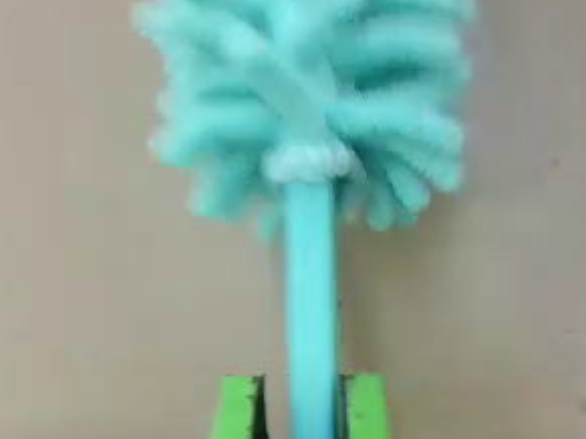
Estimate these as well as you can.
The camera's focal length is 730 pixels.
Question: How far from the camera would you say the spot at column 75, row 256 is?
Answer: It's roughly 12.2 in from the lens.

Question: Need depth of the spot at column 224, row 252 from the camera.
Answer: The camera is 11.8 in from the spot at column 224, row 252.

Question: what depth is the spot at column 345, row 282 at
Answer: The depth is 11.4 in.

Question: How far does the spot at column 224, row 252 sit from the spot at column 359, row 244?
Answer: Around 2.2 in.

Question: What's the z-distance of the spot at column 534, row 99 from the camera?
Answer: Roughly 11.2 in from the viewpoint.

Question: how far away is the spot at column 558, row 329 from the camera in this shot
Answer: Its depth is about 10.8 in.

